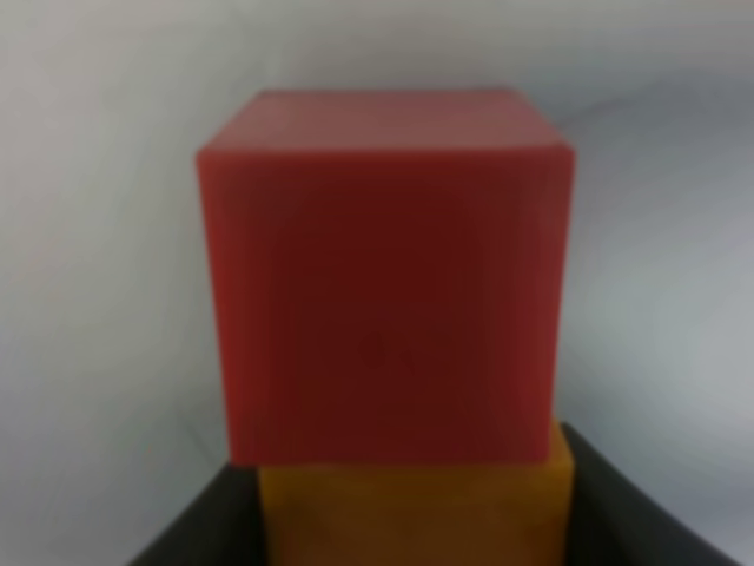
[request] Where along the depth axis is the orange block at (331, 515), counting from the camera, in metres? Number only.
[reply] 0.100
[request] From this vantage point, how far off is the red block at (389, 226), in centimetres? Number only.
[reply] 7.7
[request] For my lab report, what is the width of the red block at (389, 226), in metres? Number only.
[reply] 0.039
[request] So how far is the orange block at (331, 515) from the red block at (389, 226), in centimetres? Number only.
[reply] 4.5
